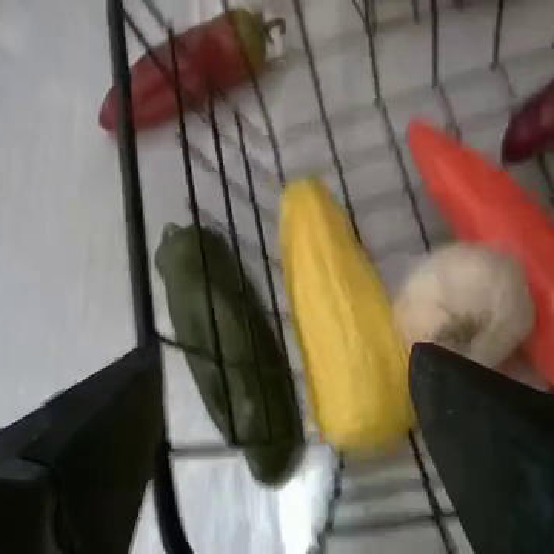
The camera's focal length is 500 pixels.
Operator: Is the garlic located at <463, 300> on the gripper's right or left side?
Robot: Right.
Operator: How far to go forward till I'm level with the garlic located at <463, 300>?
Robot: 0.059 metres.
